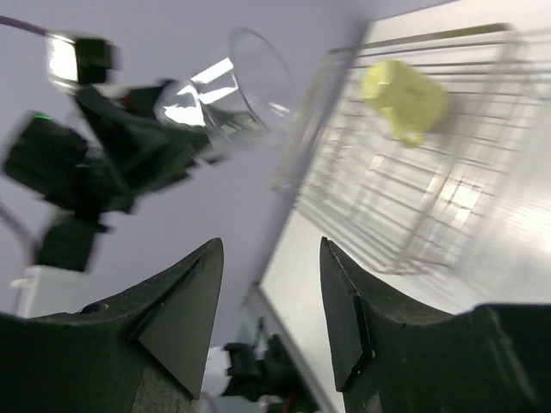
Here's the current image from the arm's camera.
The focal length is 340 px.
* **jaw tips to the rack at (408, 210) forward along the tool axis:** 25.5 centimeters
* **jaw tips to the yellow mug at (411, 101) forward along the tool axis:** 32.8 centimeters
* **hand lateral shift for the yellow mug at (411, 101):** right 18.2 centimeters
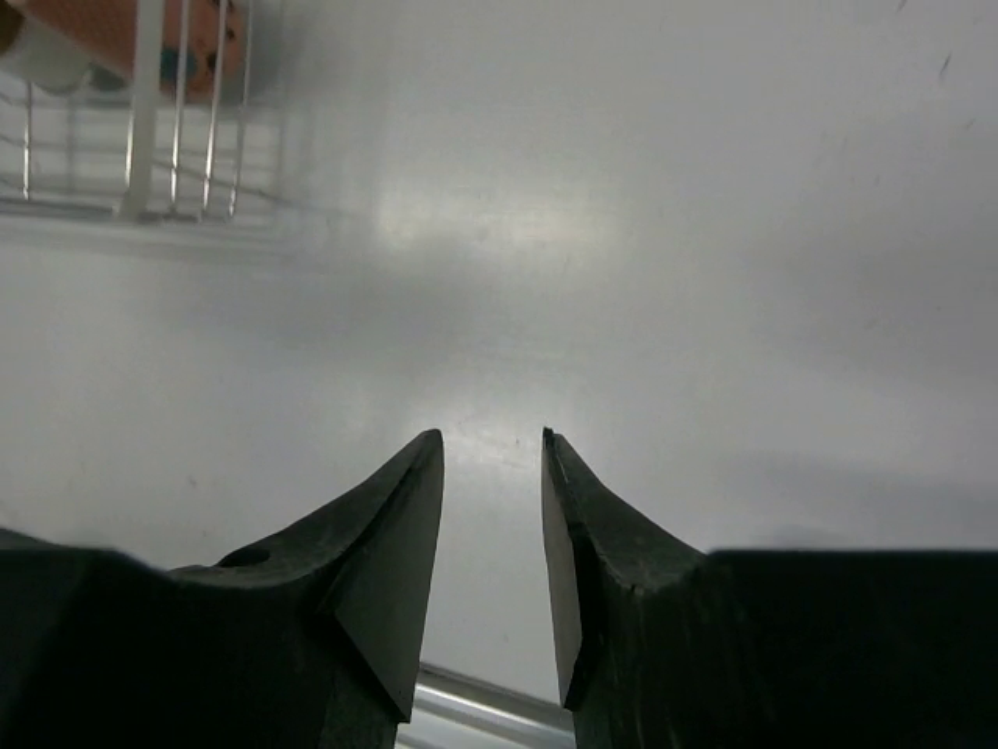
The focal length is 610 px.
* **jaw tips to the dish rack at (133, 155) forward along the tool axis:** 19.4 centimeters
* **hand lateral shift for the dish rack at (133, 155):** left 18.6 centimeters
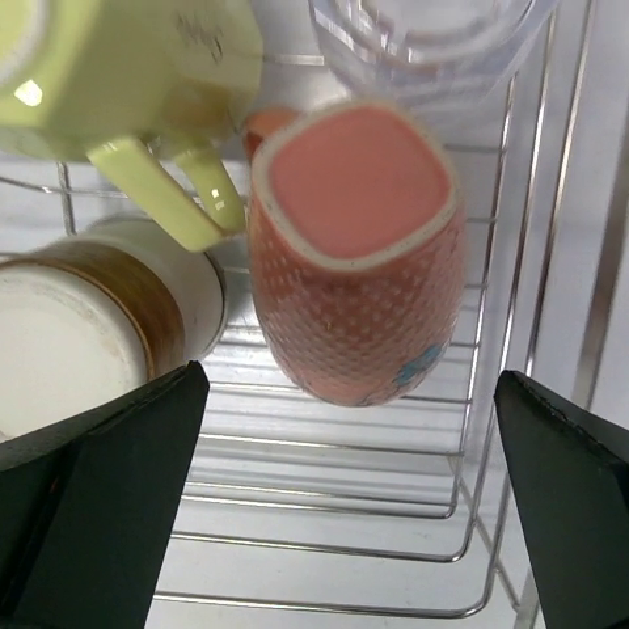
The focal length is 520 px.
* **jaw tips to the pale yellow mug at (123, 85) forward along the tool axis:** 4.1 centimeters
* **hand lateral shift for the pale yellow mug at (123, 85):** left 5.5 centimeters
